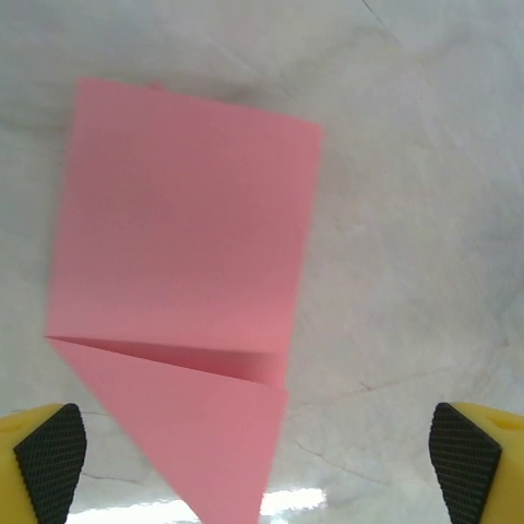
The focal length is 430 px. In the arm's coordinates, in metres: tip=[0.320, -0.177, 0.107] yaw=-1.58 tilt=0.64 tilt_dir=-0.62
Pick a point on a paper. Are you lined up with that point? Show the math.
Paper: at (187, 191)
Going straight down, the gripper lands at: (169, 361)
Gap right in the picture ≈ 0.006 m
Gap up in the picture ≈ 0.069 m
Picture right, in the arm's axes = (cos(yaw), sin(yaw)) = (cos(-1.58), sin(-1.58)) = (-0.009, -1.000)
Picture up, in the arm's axes = (-sin(yaw), cos(yaw)) = (1.000, -0.009)
Move = gap right × picture right + gap up × picture up = 0.006 × (-0.009, -1.000) + 0.069 × (1.000, -0.009) = (0.069, -0.007) m
Target = tip + move = (0.320, -0.177) + (0.069, -0.007) = (0.389, -0.184) m
Distance to move = √(0.069² + (-0.007)²) = 0.069 m
Lined up (within 0.02 m)? 0.069 ≥ 0.02, so no
